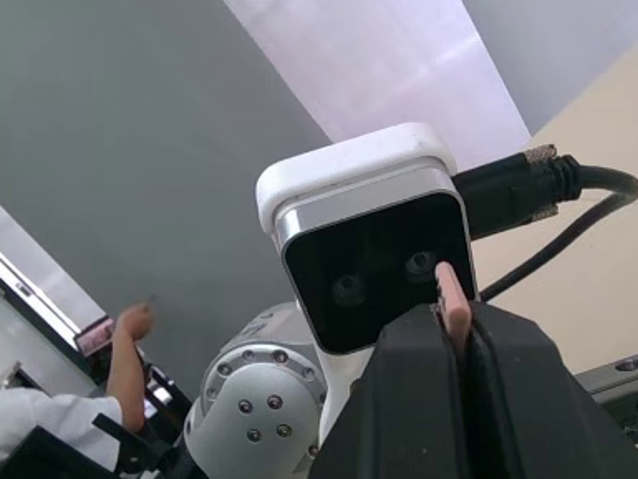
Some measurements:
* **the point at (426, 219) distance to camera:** 14.4 cm.
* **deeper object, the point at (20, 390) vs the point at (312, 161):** The point at (20, 390).
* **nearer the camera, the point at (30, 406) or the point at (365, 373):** The point at (365, 373).
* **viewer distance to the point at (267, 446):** 24.0 cm.
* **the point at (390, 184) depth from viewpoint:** 14.2 cm.
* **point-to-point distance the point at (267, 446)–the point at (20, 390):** 99.3 cm.
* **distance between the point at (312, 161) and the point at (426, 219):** 3.1 cm.
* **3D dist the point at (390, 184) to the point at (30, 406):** 108.4 cm.
